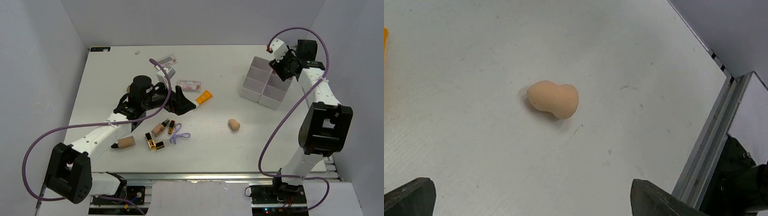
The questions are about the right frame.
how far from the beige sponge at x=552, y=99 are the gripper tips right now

My estimate: 245 mm.

